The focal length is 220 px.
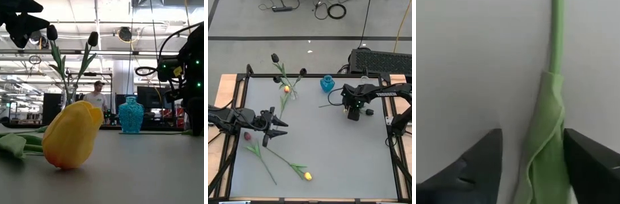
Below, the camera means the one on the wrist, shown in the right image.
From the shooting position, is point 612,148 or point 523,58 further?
point 612,148

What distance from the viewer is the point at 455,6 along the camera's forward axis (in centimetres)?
9.7

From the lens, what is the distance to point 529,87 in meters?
0.115

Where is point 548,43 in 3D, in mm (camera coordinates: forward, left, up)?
(110, -15, 30)

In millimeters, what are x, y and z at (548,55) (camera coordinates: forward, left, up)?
(112, -15, 24)

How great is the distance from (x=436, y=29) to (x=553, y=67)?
0.060m

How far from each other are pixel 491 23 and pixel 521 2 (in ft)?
0.057

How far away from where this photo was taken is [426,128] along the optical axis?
0.371 feet

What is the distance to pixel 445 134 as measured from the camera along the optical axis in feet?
0.381

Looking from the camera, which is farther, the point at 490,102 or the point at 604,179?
the point at 490,102

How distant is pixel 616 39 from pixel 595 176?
0.246ft

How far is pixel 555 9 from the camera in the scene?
10.4cm

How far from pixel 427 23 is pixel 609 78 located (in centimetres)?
9.8

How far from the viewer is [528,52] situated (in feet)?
0.359

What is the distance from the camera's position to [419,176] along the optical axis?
0.400 feet

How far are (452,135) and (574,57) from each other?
7.7 centimetres

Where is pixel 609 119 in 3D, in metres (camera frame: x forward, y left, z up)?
(0.130, -0.054, -0.011)

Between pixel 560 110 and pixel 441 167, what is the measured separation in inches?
2.93

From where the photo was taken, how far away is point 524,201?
12.6 cm

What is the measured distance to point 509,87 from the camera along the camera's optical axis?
0.114m

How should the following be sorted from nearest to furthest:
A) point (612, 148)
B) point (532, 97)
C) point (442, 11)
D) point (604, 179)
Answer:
point (604, 179) → point (442, 11) → point (532, 97) → point (612, 148)

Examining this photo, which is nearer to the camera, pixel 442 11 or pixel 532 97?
pixel 442 11

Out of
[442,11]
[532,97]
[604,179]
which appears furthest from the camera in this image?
[532,97]
